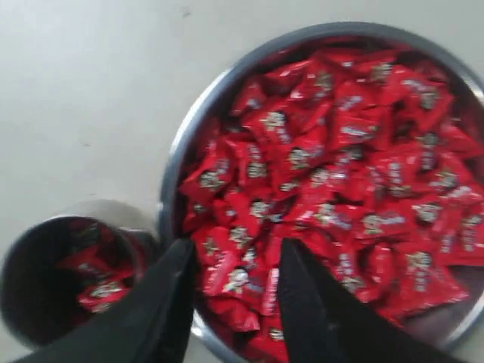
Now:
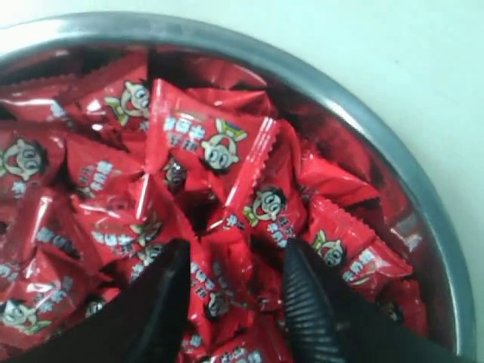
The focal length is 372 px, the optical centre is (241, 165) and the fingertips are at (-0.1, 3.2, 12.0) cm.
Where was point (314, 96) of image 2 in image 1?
[469, 85]
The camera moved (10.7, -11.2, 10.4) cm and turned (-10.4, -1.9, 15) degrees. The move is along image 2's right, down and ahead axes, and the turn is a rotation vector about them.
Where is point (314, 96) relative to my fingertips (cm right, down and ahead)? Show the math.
Same point in image 1: (469, 85)
Lens distortion: small
Without the rotation = (469, 85) rotated by (10.4, 1.9, -15) degrees = (463, -57)
Parallax in y = -57 − 96 = -153 px
Pixels from centre = -57 − 165 = -222 px
Depth = (focal length × move down − pixels from centre × move ahead) ÷ parallax = (372 × (-11.2) − (-222) × 10.4) ÷ (-153) = (-4166.4 − (-2308.8)) ÷ (-153) = -1857.6 ÷ (-153) = 12.1 cm
Right of the camera = (x − centre x) × depth ÷ focal length = (314 − 241) × 12.1 ÷ 372 = 2.4 cm
Down from the camera = (y − centre y) × depth ÷ focal length = (96 − 165) × 12.1 ÷ 372 = -2.2 cm
Offset = (right, down, depth) − fingertips = (2.4, -2.2, 12.1) − (-0.1, 3.2, 12.0) = (2.5, -5.4, 0.1) cm
If I closed now, would that point be between the fingertips? no
